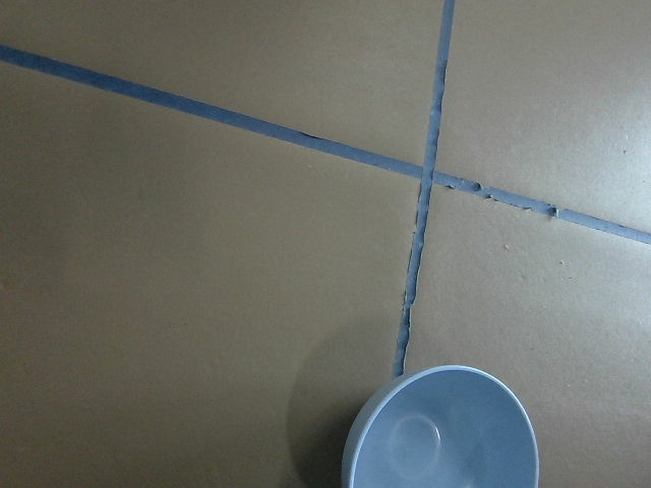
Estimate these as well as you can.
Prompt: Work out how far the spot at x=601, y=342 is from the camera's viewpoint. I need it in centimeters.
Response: 40.8 cm

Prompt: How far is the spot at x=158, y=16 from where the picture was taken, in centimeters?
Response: 31.0 cm

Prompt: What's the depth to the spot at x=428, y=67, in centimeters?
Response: 37.6 cm

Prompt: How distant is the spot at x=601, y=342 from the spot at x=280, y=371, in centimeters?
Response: 28.5 cm

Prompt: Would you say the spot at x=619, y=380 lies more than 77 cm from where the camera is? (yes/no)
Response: no

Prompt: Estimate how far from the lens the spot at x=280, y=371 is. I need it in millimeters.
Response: 315 mm

